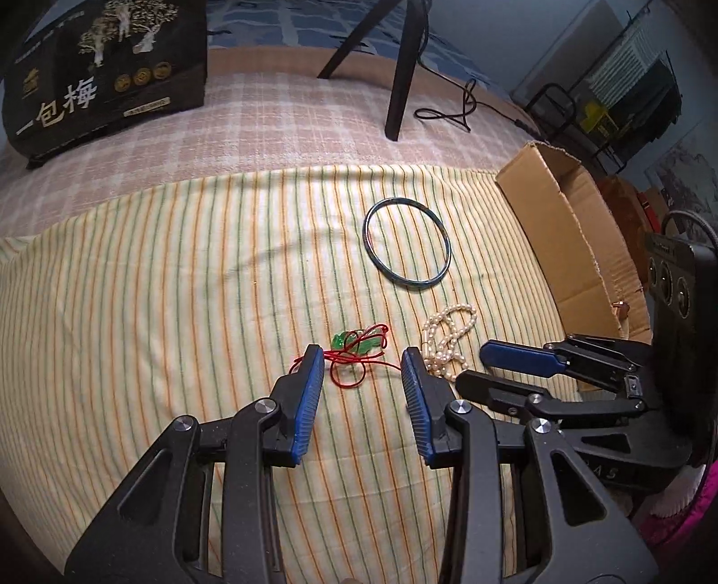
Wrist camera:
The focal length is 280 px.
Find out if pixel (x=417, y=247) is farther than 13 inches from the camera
no
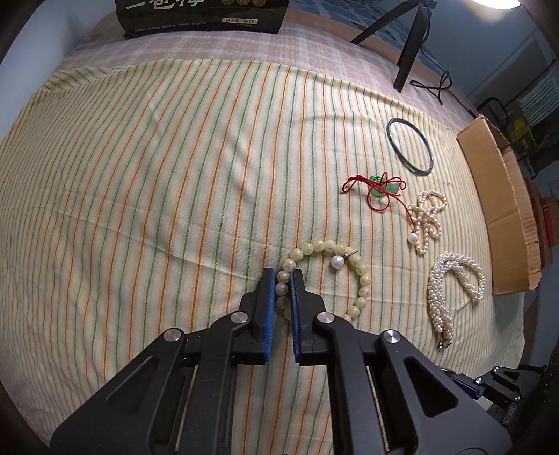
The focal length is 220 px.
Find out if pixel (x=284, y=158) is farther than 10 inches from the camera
no
